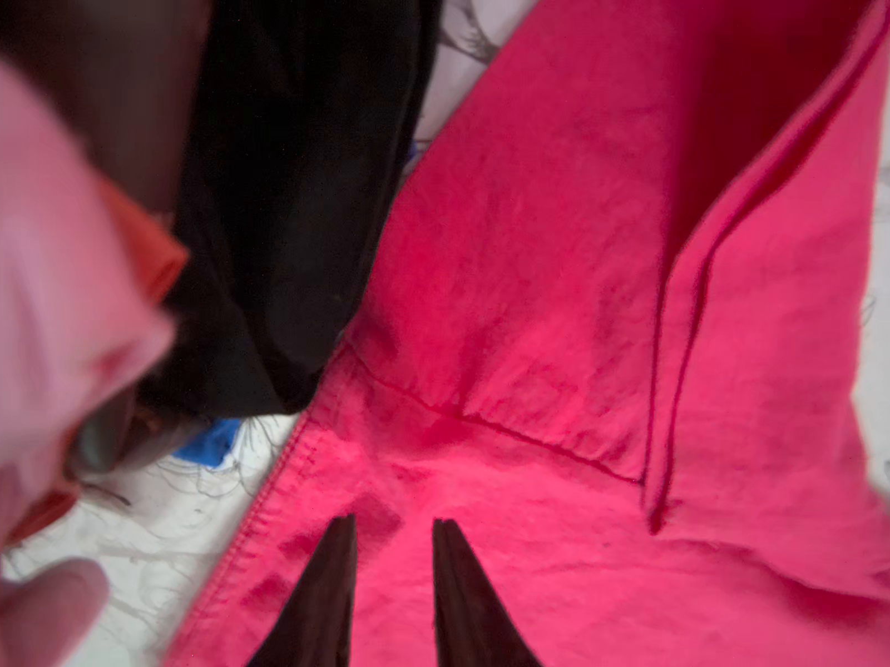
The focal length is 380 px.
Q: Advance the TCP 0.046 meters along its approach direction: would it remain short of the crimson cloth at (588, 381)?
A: nope
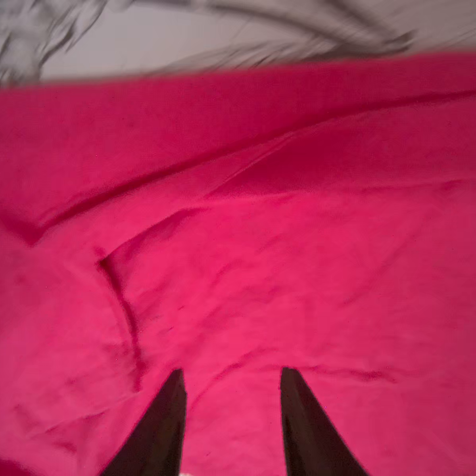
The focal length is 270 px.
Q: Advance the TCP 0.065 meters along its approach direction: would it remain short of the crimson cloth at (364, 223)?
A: yep
